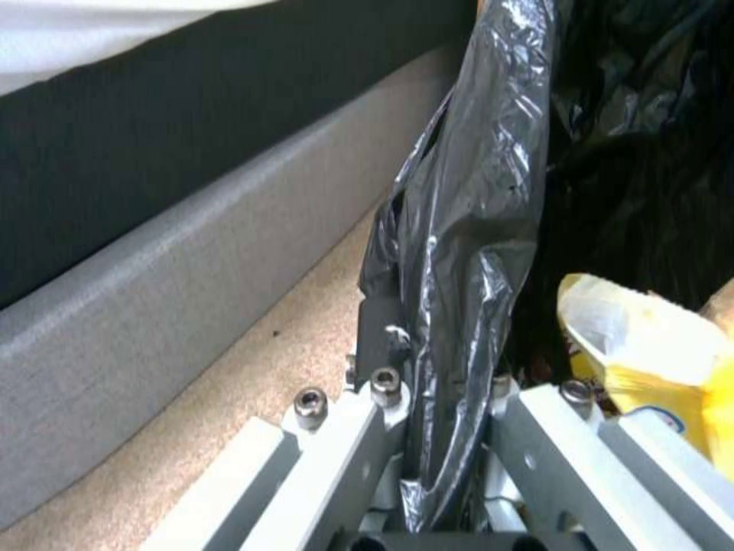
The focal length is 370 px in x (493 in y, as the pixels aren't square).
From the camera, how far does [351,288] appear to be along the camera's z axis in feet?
1.86

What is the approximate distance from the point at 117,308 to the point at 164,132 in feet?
0.47

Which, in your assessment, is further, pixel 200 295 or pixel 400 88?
pixel 400 88

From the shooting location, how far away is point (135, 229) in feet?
1.23

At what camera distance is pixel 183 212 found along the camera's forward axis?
394 mm

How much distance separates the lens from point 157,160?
35.8cm

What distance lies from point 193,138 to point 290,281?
0.22 metres

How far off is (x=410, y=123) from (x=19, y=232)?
51.0 centimetres

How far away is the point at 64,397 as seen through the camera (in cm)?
37.4

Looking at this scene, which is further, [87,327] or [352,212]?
[352,212]

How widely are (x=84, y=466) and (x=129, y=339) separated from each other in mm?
144

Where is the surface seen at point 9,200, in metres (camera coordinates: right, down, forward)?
(-0.288, -0.047, 0.296)

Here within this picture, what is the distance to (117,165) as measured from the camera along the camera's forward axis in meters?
0.34

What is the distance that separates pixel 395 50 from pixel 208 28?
26.9cm

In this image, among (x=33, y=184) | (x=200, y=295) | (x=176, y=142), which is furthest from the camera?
(x=200, y=295)

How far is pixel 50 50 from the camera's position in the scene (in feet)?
0.86

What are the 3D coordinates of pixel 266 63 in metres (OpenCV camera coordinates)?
(-0.106, -0.171, 0.392)

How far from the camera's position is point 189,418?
473mm

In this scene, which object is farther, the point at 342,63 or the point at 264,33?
the point at 342,63

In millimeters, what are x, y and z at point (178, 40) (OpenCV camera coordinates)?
(-166, -158, 325)

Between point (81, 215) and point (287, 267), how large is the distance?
25.1 cm

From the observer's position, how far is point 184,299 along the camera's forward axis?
0.43 metres

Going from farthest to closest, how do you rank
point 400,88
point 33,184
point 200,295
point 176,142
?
point 400,88, point 200,295, point 176,142, point 33,184
